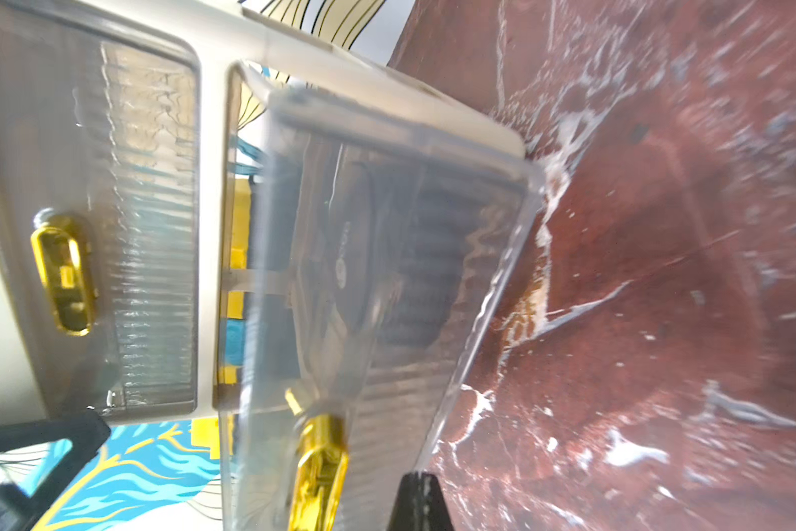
- What would the gold handle seen at (57, 237) measure tip to tip in meters?
- That's around 0.054 m.
- Range to the gold handle seen at (57, 237) in meters?
- About 0.133 m.
